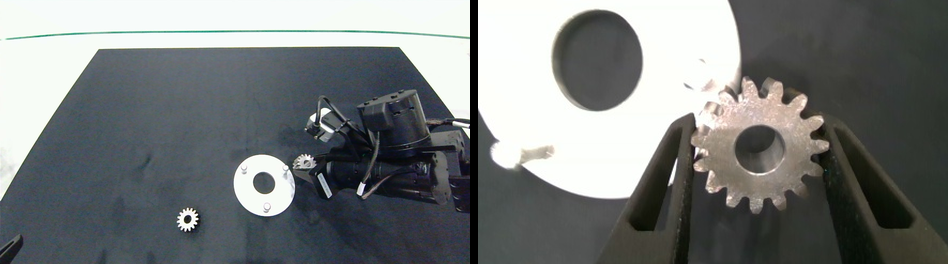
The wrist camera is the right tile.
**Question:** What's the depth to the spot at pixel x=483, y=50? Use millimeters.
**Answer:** 183 mm

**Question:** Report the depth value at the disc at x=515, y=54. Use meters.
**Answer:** 0.18 m

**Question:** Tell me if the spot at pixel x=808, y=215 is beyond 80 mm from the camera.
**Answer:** yes

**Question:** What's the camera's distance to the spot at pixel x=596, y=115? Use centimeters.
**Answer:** 18 cm

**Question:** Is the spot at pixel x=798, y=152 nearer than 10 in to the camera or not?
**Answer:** yes

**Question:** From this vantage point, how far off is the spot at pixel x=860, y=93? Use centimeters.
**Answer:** 17 cm

